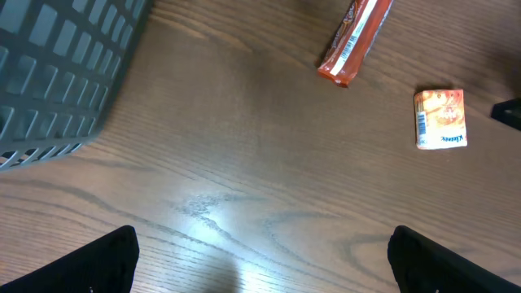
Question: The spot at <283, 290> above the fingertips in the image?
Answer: no

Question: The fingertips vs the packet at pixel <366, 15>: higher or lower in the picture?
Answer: lower

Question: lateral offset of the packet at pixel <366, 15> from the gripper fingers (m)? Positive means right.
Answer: +0.129

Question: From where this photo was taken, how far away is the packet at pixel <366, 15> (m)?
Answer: 0.323

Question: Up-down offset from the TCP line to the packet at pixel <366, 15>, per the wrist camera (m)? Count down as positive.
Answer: -0.075

